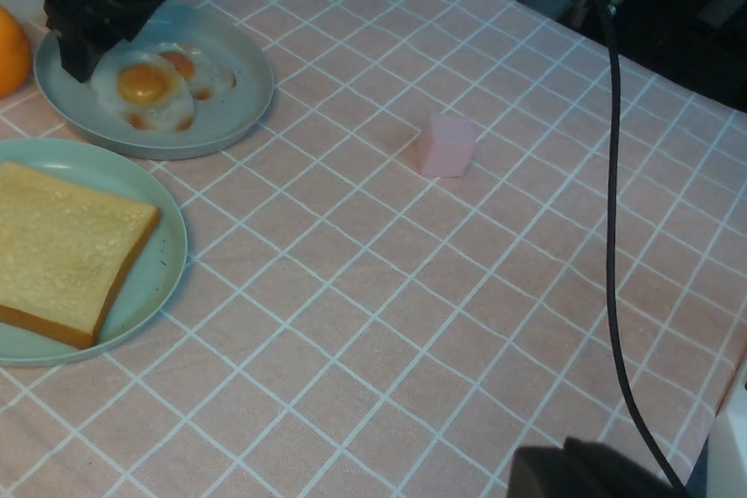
Operator: Suppose someone pokes the orange yolk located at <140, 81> so it slides left in the picture; does it go toward the centre or away from the centre of the frame?
Robot: away from the centre
Operator: After rotating the picture a whole turn, is the pink cube located at <447, 137> on the left or right of the orange yolk?
Robot: right
